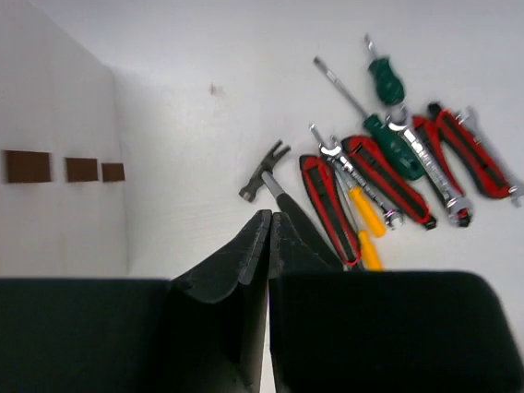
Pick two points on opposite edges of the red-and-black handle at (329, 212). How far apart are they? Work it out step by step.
Actual size: about 3.1 cm
Edges: (318, 217), (342, 207)
Apparent size = sqrt((342 - 318)^2 + (217 - 207)^2) = 26 px
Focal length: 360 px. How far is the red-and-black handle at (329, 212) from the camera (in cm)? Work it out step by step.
Distance = focal length * actual size / apparent size = 360 * 3.1 / 26 = 42.9 cm
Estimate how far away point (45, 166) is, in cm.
24.5
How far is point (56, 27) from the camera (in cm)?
28.9
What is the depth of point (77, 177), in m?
0.296
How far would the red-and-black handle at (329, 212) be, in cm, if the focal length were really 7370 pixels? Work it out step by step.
Distance = focal length * actual size / apparent size = 7370 * 3.1 / 26 = 878.7 cm
